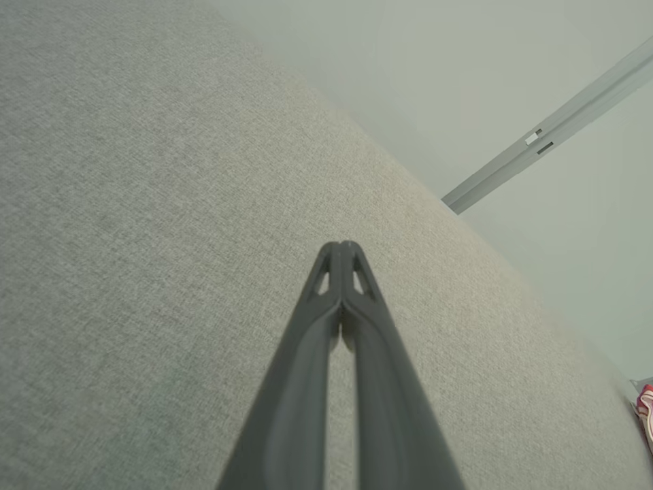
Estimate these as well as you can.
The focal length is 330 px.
Seen from the camera, which is farther off, the surface at [39, 251] or the surface at [623, 244]?

The surface at [623, 244]

Seen from the camera, which is farther off, the surface at [559, 204] or the surface at [7, 133]?

The surface at [559, 204]

Seen from the camera, which is farther off, the surface at [53, 273] or the surface at [581, 419]?

The surface at [581, 419]

Need depth of the surface at [173, 316] from the camera.

About 0.142 m

Can you measure the surface at [581, 419] to the surface at [623, 244]?

About 0.649 m

